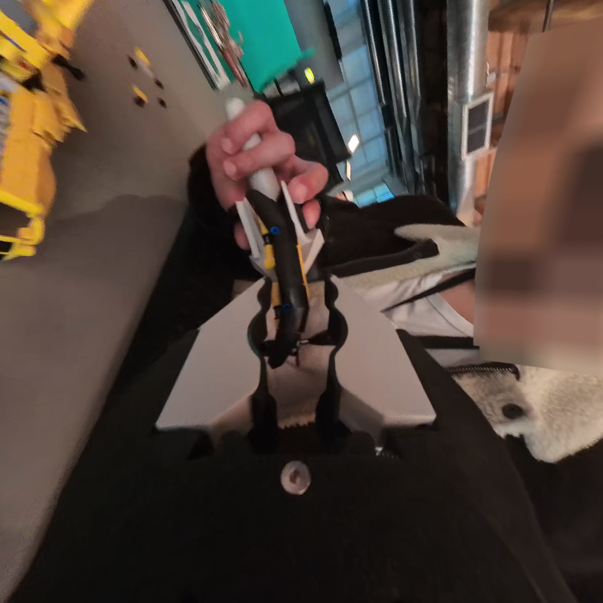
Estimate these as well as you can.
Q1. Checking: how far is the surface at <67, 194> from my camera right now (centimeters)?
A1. It's about 20.6 centimeters away.

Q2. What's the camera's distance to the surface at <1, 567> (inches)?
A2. Estimated at 4.6 inches.

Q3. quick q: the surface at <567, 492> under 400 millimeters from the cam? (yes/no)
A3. Yes

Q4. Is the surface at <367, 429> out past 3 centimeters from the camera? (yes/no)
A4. Yes

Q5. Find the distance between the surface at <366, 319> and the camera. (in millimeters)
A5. 99 millimeters or so.

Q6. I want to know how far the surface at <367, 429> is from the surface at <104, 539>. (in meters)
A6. About 0.057 meters.

